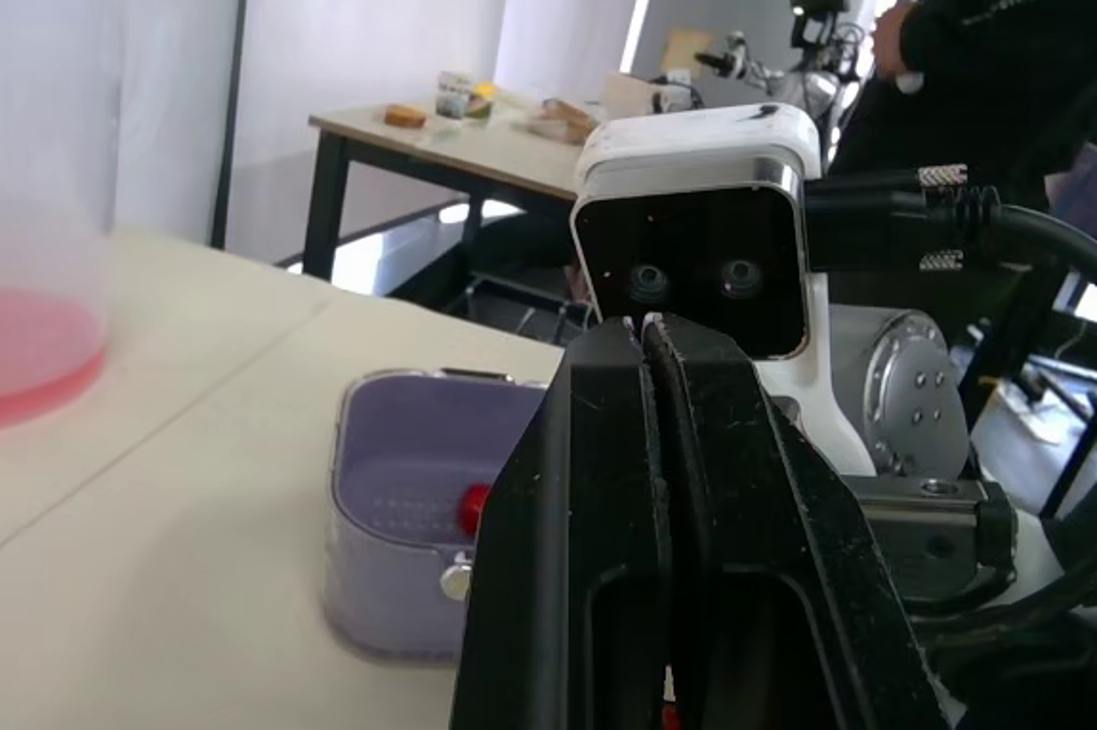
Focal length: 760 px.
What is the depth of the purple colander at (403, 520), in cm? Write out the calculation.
Physical span: about 14.6 cm
Edge pixels: (362, 648), (451, 371)
Span in the image = sqrt((451 - 362)^2 + (648 - 371)^2) = 291 px
Distance from the camera = focal length * physical span / span in the image = 760 * 14.6 / 291 = 38.1 cm
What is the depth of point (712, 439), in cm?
6.6
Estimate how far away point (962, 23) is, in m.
0.971
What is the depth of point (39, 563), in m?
0.337
